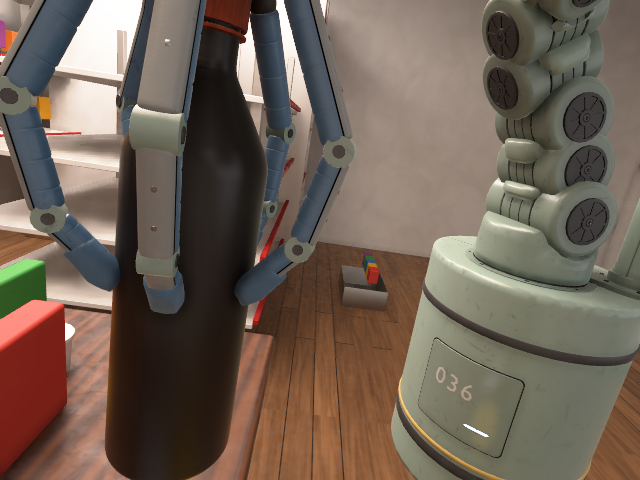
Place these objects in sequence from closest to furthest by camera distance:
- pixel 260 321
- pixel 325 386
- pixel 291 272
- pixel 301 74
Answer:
1. pixel 325 386
2. pixel 260 321
3. pixel 301 74
4. pixel 291 272

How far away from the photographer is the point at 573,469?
521 millimetres

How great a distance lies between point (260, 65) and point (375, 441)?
208.4cm

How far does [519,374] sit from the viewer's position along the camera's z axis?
1.589 ft

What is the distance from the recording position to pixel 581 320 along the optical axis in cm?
45.2

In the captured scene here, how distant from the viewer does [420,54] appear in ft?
15.06

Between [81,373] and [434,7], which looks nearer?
[81,373]

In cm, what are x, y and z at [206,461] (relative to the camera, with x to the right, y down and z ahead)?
(-6.3, 12.2, 21.9)

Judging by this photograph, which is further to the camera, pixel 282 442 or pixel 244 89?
pixel 244 89

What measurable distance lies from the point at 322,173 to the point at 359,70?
16.047ft

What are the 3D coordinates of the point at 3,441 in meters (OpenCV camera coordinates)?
(-0.483, 0.307, 0.607)

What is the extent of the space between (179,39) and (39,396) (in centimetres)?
78.4

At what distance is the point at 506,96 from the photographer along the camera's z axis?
18.79 inches

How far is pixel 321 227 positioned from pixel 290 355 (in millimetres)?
2518

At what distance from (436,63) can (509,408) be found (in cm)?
483.1

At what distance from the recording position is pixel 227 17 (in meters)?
0.17

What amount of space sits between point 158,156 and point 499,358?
491 millimetres

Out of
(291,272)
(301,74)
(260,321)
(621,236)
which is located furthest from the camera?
(621,236)

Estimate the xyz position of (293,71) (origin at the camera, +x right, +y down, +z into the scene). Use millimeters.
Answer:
(-221, -1406, 3317)

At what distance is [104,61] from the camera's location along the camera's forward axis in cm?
400.9

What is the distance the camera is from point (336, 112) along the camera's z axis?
0.17 metres

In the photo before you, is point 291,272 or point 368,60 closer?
point 291,272

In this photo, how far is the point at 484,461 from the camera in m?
0.52
